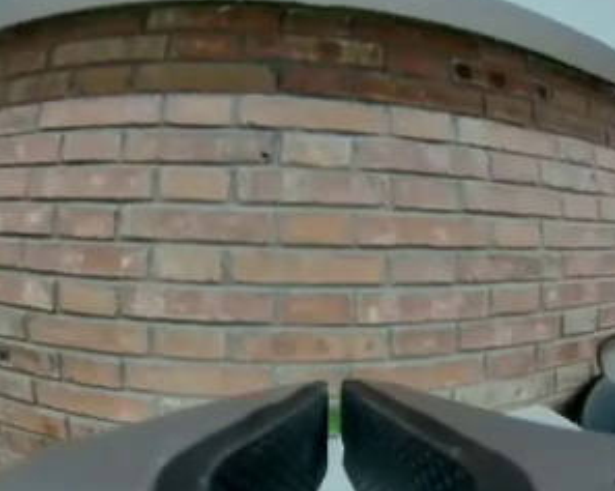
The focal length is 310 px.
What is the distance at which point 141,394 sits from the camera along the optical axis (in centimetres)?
43.9

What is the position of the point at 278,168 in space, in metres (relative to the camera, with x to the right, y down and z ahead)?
(-0.044, -0.114, 0.454)

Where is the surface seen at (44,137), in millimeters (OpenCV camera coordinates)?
(-443, -174, 424)

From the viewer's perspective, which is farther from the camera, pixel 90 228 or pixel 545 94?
pixel 545 94

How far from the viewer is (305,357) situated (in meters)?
0.456

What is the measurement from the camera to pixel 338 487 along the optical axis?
0.346m

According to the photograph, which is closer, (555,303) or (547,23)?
(547,23)

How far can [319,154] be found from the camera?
0.457m

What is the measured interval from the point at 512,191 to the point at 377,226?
0.264 meters

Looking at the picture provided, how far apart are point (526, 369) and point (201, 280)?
0.588m

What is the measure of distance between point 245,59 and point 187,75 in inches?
3.74

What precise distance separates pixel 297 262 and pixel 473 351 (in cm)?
33.4

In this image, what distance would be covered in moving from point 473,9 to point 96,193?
649 millimetres

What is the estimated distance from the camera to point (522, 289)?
0.482 meters

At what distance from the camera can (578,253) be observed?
49.3 cm

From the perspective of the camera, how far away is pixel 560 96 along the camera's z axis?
19.26 inches

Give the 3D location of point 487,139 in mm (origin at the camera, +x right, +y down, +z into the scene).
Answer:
(314, -185, 477)

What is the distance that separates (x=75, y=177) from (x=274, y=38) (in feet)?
1.270

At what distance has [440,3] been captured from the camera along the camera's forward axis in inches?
14.66

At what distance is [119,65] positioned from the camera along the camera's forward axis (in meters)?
0.431

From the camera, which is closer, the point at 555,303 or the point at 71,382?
the point at 71,382
